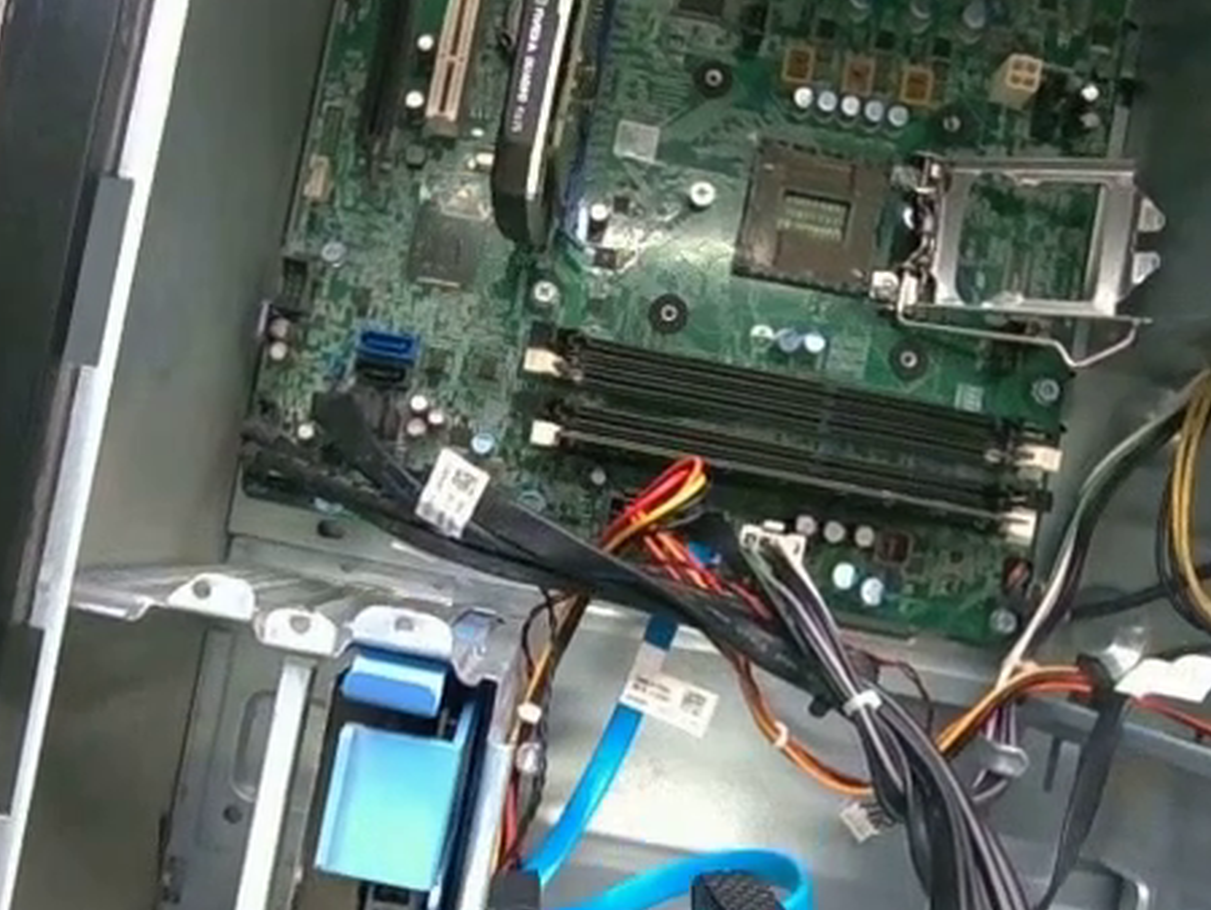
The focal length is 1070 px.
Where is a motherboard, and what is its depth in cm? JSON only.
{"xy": [657, 122], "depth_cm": 33.0}
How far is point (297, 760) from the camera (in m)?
0.194
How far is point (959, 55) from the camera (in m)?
0.329
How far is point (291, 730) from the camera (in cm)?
18.9
